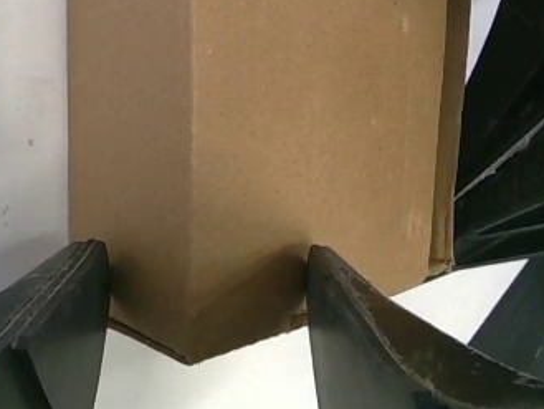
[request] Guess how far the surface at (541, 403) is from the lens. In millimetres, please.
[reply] 66
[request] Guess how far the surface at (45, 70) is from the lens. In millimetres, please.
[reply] 152
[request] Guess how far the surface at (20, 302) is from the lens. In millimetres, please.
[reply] 101
